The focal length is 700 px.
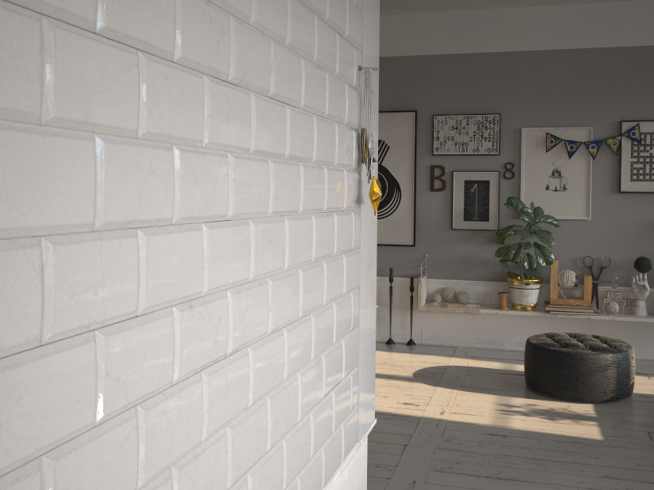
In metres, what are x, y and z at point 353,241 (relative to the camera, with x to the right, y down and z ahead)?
(0.08, -0.01, 2.06)

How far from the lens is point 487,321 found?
6.25 meters

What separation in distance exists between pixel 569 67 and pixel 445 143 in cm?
123

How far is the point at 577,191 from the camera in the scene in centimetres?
594

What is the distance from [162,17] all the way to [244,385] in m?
0.67

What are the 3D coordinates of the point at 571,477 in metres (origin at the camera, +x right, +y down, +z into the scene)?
(1.18, 1.12, 3.43)

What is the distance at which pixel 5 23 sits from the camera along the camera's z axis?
0.69 metres

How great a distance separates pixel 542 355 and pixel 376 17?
317 centimetres

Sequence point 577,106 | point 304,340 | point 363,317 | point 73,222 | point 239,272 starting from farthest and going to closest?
1. point 577,106
2. point 363,317
3. point 304,340
4. point 239,272
5. point 73,222

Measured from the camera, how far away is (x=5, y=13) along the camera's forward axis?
69cm

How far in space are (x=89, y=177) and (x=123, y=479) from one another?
40cm

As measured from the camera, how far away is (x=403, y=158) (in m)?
6.35

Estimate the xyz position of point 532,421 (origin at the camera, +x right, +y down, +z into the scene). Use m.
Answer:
(1.24, 1.06, 4.26)

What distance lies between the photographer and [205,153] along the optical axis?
1122mm

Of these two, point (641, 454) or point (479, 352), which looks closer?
point (641, 454)

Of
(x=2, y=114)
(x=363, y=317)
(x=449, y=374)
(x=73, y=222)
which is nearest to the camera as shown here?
(x=2, y=114)

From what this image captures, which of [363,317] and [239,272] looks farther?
[363,317]

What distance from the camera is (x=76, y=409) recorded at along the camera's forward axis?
828 millimetres

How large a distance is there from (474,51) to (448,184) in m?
1.19

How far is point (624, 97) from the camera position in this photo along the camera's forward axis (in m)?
5.80

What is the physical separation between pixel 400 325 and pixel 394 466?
2969mm

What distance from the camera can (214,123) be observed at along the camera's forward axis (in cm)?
114

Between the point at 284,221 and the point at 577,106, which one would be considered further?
the point at 577,106
